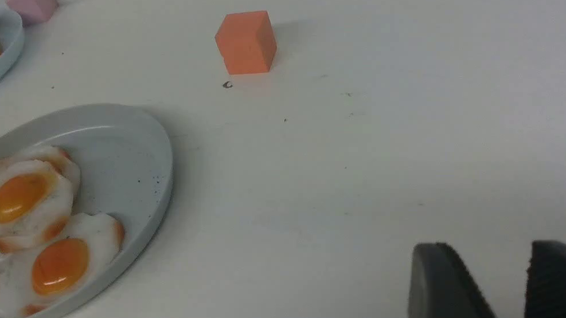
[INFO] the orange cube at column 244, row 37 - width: 4.6 centimeters
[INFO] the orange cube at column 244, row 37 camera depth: 39.4 centimeters
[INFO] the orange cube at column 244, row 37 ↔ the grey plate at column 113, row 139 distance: 12.6 centimeters
